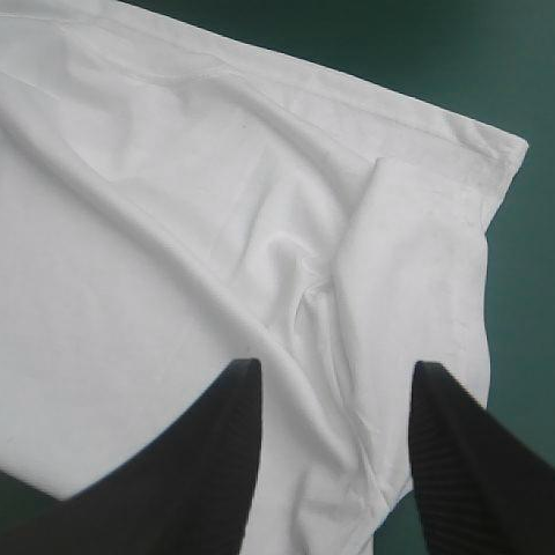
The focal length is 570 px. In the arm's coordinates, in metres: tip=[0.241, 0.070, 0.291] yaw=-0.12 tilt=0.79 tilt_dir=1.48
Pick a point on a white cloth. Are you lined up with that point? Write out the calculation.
White cloth: pixel (190, 199)
Spot straight below the gripper: (339, 469)
Gap right in the image ~ -0.101 m
Gap up in the image ~ 0.167 m
Image right, in the arm's axes = (cos(yaw), sin(yaw)) = (cos(-0.12), sin(-0.12)) = (0.993, -0.120)
Image up, in the arm's axes = (-sin(yaw), cos(yaw)) = (0.120, 0.993)
Move = gap right * image right + gap up * image up = -0.101 * (0.993, -0.120) + 0.167 * (0.120, 0.993) = (-0.080, 0.178) m
Goal = tip + move = (0.241, 0.070) + (-0.080, 0.178) = (0.161, 0.248) m
Length of the move = sqrt((-0.080)**2 + 0.178**2) = 0.195 m
Lined up (within 0.02 m)? 0.195 >= 0.02, so no
